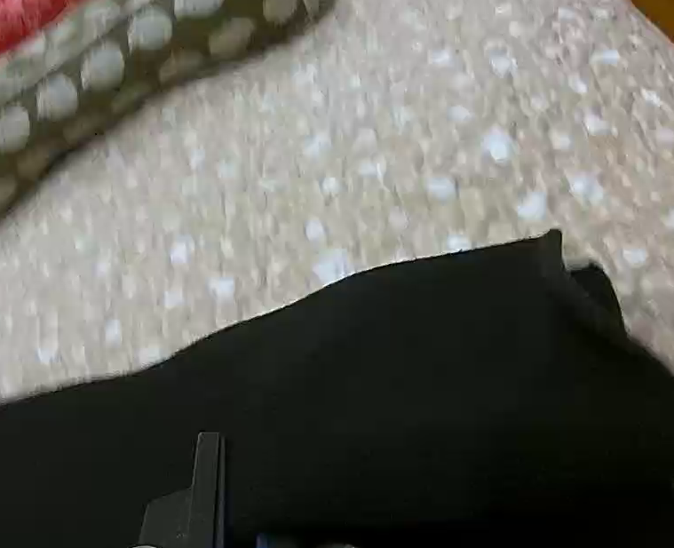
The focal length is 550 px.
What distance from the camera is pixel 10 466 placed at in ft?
0.66

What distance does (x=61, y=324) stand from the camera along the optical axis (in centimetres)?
29.0

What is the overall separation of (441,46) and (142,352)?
9.80 inches

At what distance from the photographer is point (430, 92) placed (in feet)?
0.94

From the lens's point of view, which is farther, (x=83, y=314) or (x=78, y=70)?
(x=78, y=70)

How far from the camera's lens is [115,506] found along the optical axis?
172mm

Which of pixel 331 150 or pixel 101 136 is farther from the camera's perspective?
pixel 101 136

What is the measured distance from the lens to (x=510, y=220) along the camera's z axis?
8.38 inches

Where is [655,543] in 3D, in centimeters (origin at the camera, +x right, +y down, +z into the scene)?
(8.7, 6.6, 11.3)

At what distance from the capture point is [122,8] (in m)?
0.41

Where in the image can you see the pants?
[353, 418]

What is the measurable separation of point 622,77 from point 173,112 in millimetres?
329

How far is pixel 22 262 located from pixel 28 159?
115 mm

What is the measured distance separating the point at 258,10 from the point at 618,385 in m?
0.38

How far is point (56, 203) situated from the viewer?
407 millimetres

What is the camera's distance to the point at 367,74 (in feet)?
1.09

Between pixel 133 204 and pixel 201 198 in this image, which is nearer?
pixel 201 198

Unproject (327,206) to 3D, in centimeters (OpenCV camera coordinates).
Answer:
(-0.4, -3.2, 26.2)
